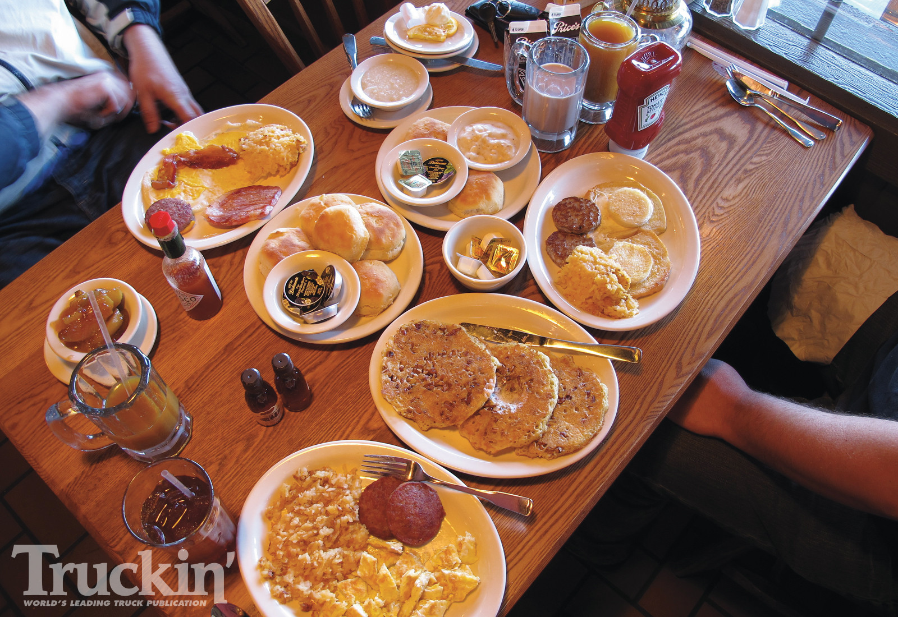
Input: How long is the silver fork at column 421, row 475 physically? Roughly is fine. Tell me briefly.
Output: 18 centimetres or so.
Input: The silver knife at column 553, row 342 or the glass of orange juice at column 121, row 407: which one is nearer the camera? Answer in a sentence.
Output: The glass of orange juice is closer.
Input: If you measured from the camera, would the white oval plate at column 496, row 317 or the silver fork at column 421, row 475 be closer? Answer in a sentence.
Output: It looks like the silver fork is nearer.
Input: How far would I have to move to get from the pancake at column 436, row 373 to the silver fork at column 421, row 475 in a straight line? Roughly is fine. Tell me briefly.
Output: Just about 12 centimetres.
Input: Can you estimate how wide the pancake at column 436, row 373 actually is? Roughly is fine. Answer in a sentence.
Output: It's about 13 centimetres across.
Input: So how long's the silver knife at column 553, row 342? Roughly is fine. Tell me briefly.
Output: Probably 21 centimetres.
